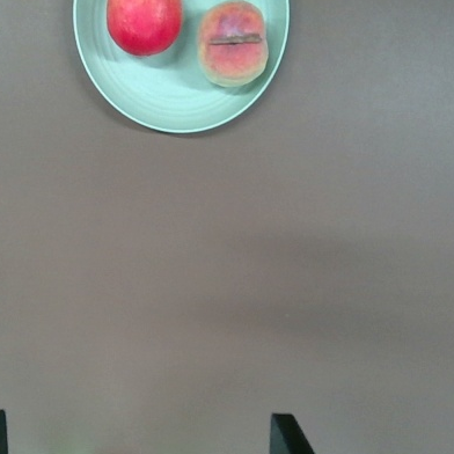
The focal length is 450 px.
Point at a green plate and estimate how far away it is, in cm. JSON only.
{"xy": [162, 90], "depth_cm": 50.7}
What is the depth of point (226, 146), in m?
0.532
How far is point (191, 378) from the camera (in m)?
0.635
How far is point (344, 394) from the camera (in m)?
0.653
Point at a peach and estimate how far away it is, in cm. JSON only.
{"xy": [232, 35], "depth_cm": 43.5}
